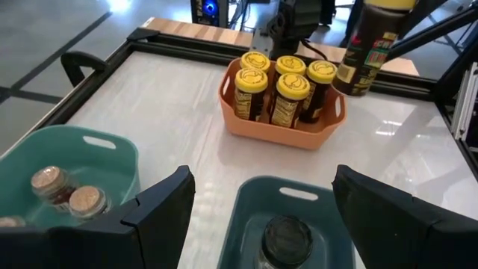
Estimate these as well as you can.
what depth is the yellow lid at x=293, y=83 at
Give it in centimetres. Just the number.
36.2

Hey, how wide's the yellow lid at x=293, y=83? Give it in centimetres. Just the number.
4.7

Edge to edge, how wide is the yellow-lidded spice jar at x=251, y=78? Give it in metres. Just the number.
0.045

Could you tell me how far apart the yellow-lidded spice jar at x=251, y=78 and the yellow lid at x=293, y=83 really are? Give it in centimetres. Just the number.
6.3

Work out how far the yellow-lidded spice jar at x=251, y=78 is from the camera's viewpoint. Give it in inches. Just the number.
14.4

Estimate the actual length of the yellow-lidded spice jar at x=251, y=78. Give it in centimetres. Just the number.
8.2

